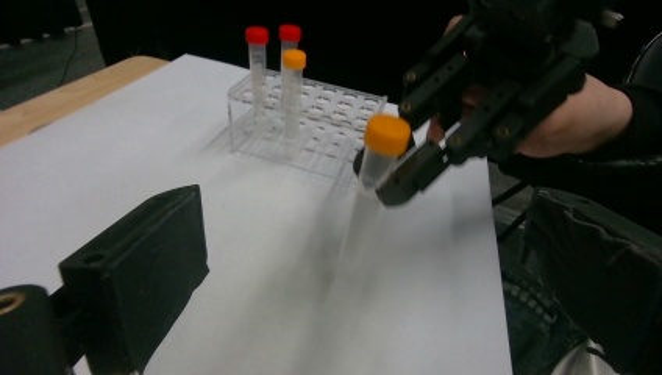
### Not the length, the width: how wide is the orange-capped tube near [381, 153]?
0.7 in

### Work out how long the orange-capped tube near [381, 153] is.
1.5 in

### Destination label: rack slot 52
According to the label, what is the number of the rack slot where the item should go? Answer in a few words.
Slot 52

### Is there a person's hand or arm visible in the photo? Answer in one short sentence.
Yes, part of a person's hand and arm is visible on the right.

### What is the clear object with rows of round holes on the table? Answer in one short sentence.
It is a clear plastic test tube rack.

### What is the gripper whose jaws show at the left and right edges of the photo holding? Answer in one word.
Nothing

